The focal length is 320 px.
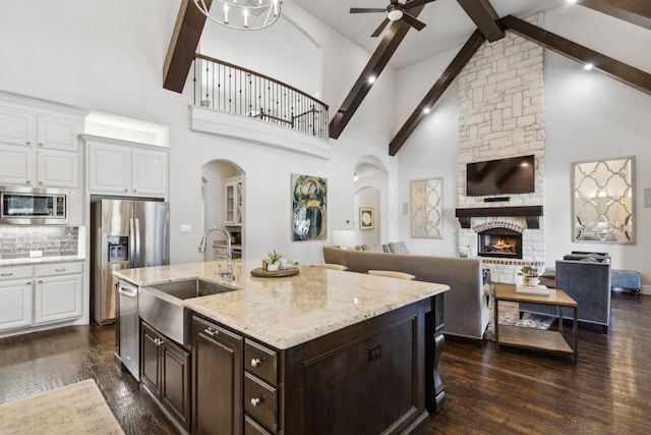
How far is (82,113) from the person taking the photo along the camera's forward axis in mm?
4086

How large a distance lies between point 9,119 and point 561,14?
9508 millimetres

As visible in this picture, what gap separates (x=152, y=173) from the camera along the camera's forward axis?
4.66 m

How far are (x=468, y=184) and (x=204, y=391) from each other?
756 centimetres

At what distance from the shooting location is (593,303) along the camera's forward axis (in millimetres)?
3762

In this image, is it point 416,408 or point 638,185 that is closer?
point 416,408

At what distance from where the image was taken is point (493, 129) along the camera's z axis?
7461 mm

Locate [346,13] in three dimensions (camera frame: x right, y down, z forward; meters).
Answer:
(0.46, -4.47, 6.93)

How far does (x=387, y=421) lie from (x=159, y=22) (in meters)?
5.78

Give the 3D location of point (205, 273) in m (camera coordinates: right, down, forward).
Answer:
(-0.99, 0.47, 2.62)

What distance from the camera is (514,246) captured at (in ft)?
23.7

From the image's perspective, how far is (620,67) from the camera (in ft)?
18.5

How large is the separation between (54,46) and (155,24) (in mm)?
1356

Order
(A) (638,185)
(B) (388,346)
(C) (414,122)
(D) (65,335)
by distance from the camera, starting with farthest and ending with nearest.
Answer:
(C) (414,122) > (A) (638,185) > (D) (65,335) > (B) (388,346)

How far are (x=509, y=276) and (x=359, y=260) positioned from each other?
4557 mm

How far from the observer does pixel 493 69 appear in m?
7.48

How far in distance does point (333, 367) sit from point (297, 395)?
8.9 inches

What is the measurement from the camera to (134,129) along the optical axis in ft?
16.2

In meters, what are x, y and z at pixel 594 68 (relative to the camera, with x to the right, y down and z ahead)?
(5.21, -2.87, 6.10)

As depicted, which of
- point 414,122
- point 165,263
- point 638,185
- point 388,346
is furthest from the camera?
point 414,122

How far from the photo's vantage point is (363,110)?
832 cm

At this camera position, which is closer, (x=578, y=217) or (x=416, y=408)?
(x=416, y=408)
